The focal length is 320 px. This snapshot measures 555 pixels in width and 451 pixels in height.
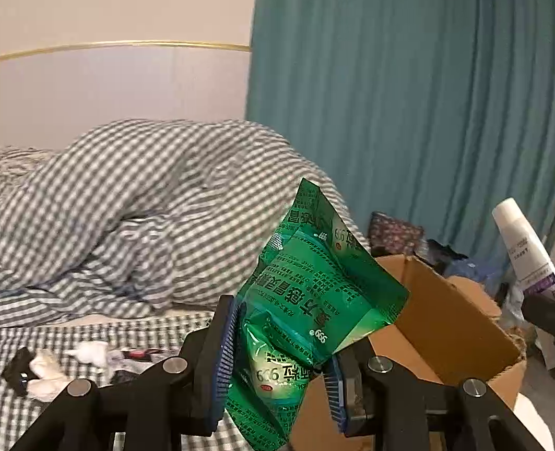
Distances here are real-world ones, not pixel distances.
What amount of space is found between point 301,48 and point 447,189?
5.010 ft

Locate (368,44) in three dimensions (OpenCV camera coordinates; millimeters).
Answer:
(501, -986, 1510)

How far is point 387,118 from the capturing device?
5.790ft

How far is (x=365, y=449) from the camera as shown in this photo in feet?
0.739

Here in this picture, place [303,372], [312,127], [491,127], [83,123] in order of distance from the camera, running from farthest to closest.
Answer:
[491,127] → [312,127] → [83,123] → [303,372]

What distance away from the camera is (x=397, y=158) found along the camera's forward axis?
1.936m

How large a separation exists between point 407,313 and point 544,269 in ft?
1.356

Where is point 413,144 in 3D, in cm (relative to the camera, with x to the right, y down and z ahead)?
(88.7, -52.7, 192.0)

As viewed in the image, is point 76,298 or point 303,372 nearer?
point 303,372

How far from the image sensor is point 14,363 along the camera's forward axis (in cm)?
33.5

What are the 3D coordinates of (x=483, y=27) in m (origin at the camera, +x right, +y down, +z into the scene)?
(1.486, -1.414, 1.631)

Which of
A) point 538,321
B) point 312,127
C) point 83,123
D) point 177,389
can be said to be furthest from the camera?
point 312,127

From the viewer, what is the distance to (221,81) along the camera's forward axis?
1276 millimetres

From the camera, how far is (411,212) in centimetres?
216.6

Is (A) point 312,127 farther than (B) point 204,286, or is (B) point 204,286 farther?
(A) point 312,127

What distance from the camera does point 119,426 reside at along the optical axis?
2.52 inches

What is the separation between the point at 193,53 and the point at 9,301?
114.9 cm

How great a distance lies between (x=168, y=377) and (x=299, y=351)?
3.9cm

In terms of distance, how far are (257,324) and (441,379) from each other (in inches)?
19.02

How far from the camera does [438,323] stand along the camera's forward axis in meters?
0.453

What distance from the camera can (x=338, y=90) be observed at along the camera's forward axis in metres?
1.568

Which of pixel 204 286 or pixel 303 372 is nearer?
pixel 303 372

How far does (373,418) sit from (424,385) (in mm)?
17
